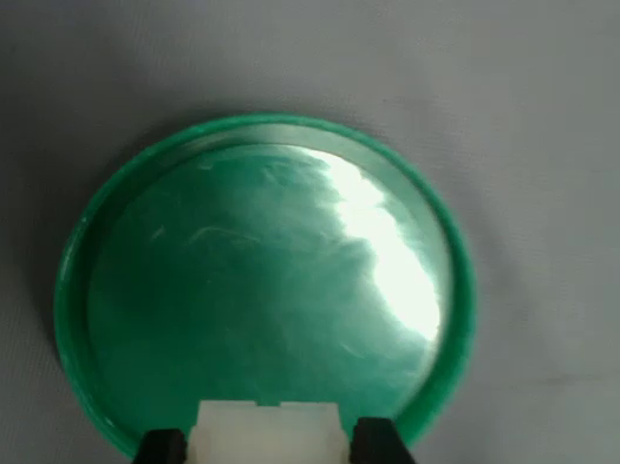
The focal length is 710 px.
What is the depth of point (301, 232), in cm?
14.4
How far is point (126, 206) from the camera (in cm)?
14.1
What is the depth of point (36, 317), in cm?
15.1
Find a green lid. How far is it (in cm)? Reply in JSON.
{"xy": [269, 260], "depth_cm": 14.5}
